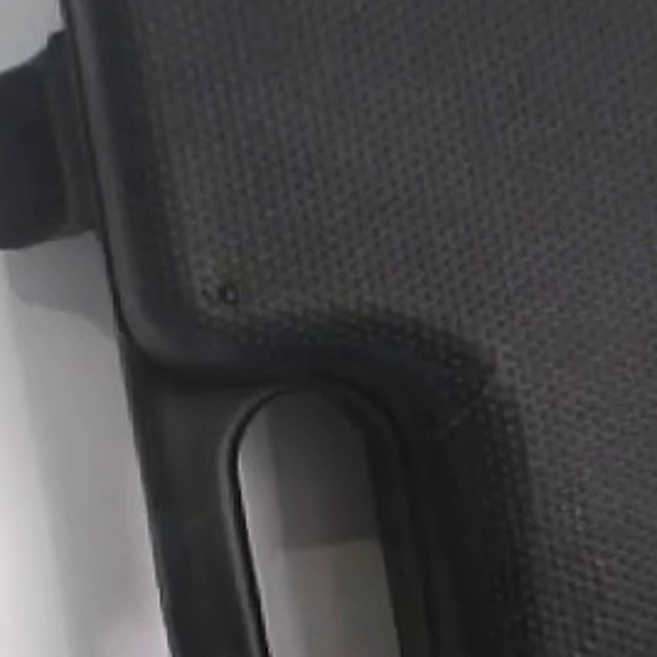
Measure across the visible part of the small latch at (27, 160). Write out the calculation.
Real size ≈ 2.8 cm
Edges: (14, 67), (39, 242)
Size in the image = √((39 - 14)² + (242 - 67)²) = 177 px
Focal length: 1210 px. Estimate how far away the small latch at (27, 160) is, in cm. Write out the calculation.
Distance = focal length · real size / size in the image = 1210 · 2.8 / 177 = 19.1 cm
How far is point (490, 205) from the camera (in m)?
0.176
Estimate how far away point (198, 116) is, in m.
0.173
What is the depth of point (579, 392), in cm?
17.6
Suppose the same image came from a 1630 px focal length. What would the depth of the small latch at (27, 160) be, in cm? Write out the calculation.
Distance = focal length · real size / size in the image = 1630 · 2.8 / 177 = 25.8 cm
